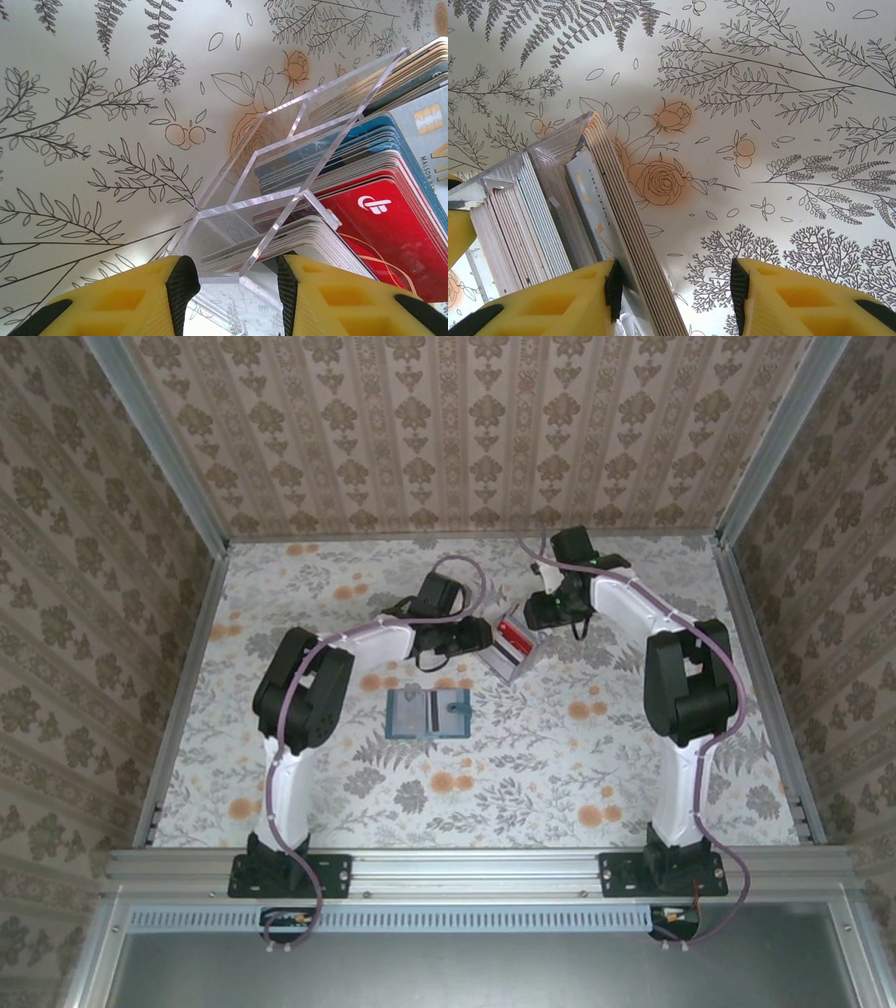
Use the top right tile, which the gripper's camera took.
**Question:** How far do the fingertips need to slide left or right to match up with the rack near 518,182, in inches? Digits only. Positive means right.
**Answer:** -2.4

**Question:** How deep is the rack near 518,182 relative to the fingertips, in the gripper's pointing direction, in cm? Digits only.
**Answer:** 2.5

